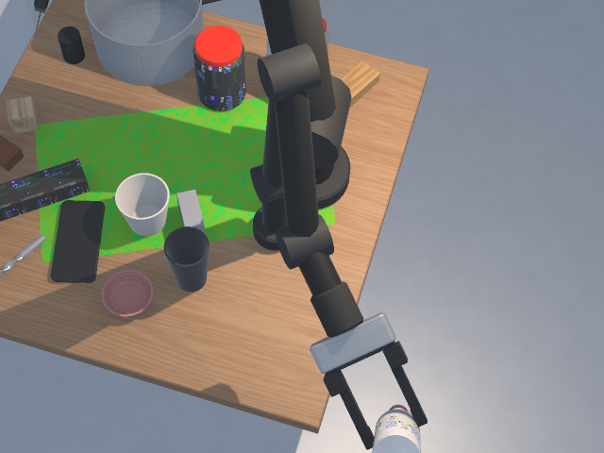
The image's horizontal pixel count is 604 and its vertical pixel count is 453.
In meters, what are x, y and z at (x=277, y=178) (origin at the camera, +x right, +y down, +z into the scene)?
(-0.035, -0.069, 1.487)

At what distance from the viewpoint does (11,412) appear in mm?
2145

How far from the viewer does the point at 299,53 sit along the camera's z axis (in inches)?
48.63

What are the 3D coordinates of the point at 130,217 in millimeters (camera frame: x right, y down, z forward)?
(-266, -14, 1601)

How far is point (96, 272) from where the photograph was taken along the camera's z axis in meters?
1.638

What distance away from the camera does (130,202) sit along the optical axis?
1.671 metres

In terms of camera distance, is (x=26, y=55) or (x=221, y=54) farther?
(x=26, y=55)

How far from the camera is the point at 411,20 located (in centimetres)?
268.1

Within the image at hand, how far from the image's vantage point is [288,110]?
1256 mm

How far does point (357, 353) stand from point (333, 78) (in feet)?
1.485

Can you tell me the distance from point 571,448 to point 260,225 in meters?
0.916

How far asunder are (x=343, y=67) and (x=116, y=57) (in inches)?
15.82

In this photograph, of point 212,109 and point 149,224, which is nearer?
point 149,224

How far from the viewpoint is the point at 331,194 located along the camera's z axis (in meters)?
1.682

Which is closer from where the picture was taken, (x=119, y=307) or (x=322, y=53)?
(x=322, y=53)

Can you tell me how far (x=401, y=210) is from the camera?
94.58 inches

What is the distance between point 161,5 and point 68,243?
0.517 m
